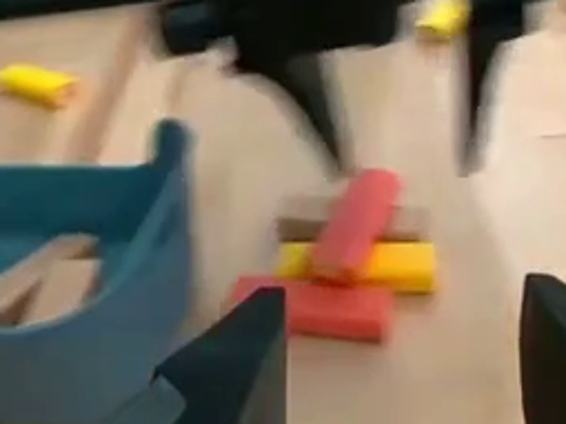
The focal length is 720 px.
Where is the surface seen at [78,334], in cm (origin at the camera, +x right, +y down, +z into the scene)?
(-7.3, 4.4, 26.0)

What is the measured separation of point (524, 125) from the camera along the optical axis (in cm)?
44.5

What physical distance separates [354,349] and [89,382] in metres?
0.113

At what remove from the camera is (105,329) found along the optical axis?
10.62 inches

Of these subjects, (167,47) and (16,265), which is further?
(16,265)

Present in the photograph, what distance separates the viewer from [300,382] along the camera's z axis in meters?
0.310

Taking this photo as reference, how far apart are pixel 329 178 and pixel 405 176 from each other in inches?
1.74

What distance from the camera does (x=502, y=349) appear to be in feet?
1.015

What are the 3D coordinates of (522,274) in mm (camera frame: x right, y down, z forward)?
(115, 30, 344)

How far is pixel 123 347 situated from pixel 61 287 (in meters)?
0.068

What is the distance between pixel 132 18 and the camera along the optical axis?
26.64 inches

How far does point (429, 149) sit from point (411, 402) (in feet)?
0.612

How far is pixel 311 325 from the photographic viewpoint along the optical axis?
32.3cm

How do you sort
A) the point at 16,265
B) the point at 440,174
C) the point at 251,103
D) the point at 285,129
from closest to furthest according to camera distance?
the point at 16,265, the point at 440,174, the point at 285,129, the point at 251,103

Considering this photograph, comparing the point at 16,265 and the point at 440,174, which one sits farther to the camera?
the point at 440,174

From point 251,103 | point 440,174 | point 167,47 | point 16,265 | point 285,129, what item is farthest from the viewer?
point 251,103

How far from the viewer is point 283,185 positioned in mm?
429

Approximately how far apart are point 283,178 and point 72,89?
216 mm

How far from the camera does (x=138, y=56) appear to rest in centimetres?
60.3

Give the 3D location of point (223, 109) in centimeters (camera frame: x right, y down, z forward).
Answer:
(-4.2, -7.3, 51.0)

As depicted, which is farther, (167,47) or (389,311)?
(389,311)

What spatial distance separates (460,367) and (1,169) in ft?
0.806

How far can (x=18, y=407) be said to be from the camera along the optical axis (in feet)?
0.934
